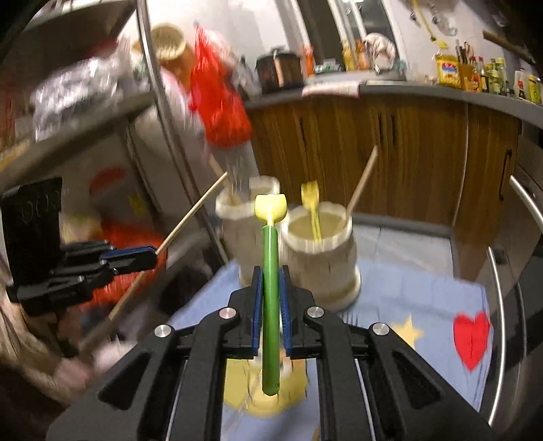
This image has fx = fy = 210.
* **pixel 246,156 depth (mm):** 1227
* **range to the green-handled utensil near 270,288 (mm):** 109
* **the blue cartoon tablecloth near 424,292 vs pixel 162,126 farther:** pixel 162,126
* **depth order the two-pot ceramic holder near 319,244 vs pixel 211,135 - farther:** pixel 211,135
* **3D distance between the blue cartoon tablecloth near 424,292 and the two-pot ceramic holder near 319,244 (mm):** 188
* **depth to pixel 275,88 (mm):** 1016
